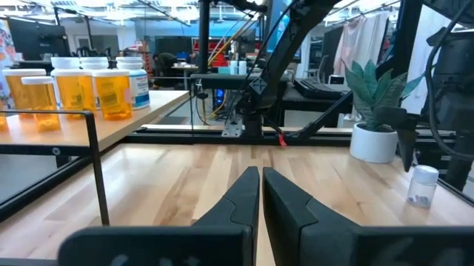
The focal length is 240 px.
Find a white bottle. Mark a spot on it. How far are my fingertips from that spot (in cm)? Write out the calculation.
Where the fingertips would meet: at (261, 177), depth ≈ 11.0 cm
White bottle: at (130, 63), depth ≈ 39.6 cm
Forward = object depth − fingertip depth = 39.6 − 11.0 = 28.6 cm
Right of the fingertips ≈ -19.0 cm
Down from the fingertips ≈ -13.8 cm
Distance = √(forward² + right² + down²) = √(28.6² + (-19.0)² + (-13.8)²) = 37.0 cm
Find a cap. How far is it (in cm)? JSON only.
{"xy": [32, 71], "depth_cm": 32.7}
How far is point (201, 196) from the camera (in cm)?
41.6
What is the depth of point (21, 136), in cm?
26.1
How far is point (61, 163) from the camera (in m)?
0.50
